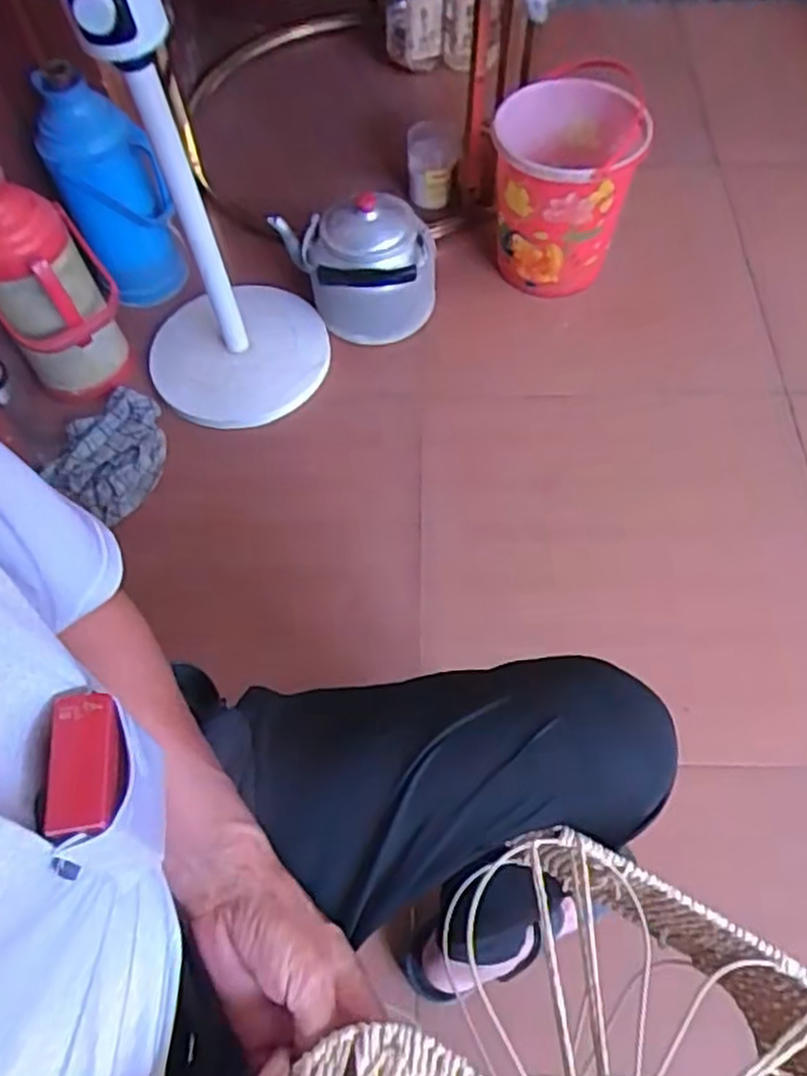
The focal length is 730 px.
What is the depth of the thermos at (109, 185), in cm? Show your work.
Opposite edges: (51, 62), (170, 299)
Actual span across the view: about 41.0 cm
Span in pixels = sqrt((170 - 51)^2 + (299 - 62)^2) = 265 px
Distance from the camera = focal length * actual span / span in pixels = 730 * 41.0 / 265 = 112.9 cm
